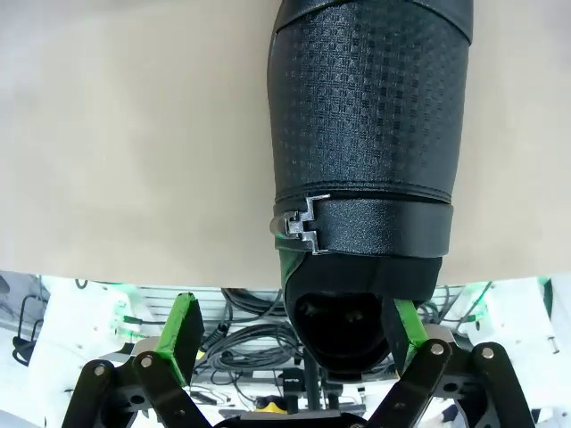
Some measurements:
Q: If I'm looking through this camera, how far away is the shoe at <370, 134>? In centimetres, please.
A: 11.0 centimeters
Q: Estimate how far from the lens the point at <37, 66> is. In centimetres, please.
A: 13.8 centimeters
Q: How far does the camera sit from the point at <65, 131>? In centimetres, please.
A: 17.1 centimeters
